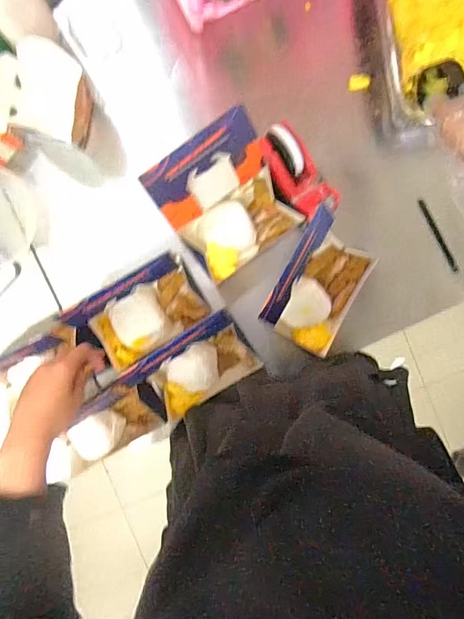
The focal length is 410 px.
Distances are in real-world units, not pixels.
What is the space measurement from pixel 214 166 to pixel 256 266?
0.586ft

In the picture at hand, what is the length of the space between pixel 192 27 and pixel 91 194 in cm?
36.1

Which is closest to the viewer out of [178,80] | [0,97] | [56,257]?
[0,97]

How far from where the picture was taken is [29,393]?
452 millimetres

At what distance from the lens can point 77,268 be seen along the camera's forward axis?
73.0 centimetres

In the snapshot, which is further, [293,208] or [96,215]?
[96,215]

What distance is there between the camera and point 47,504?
1.388ft

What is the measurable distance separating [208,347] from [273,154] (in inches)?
12.30

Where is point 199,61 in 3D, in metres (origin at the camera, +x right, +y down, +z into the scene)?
(-0.062, -0.475, 0.782)

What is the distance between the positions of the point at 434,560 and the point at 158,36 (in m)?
0.877

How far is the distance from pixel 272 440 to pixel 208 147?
410 millimetres

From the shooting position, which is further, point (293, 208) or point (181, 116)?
point (181, 116)

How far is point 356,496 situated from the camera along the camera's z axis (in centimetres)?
44.5

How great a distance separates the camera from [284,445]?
510 millimetres

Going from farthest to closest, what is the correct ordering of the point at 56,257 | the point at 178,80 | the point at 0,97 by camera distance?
1. the point at 178,80
2. the point at 56,257
3. the point at 0,97

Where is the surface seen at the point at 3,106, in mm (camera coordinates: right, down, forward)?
(-352, -313, 628)

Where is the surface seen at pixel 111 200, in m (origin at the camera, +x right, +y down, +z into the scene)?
(-0.215, -0.194, 0.725)

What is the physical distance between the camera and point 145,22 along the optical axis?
72.5cm

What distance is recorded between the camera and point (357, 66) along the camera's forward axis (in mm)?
733

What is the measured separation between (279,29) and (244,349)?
584mm

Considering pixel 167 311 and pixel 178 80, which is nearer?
pixel 167 311

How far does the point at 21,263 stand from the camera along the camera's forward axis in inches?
27.37

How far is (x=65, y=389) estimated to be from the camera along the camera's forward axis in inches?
18.17
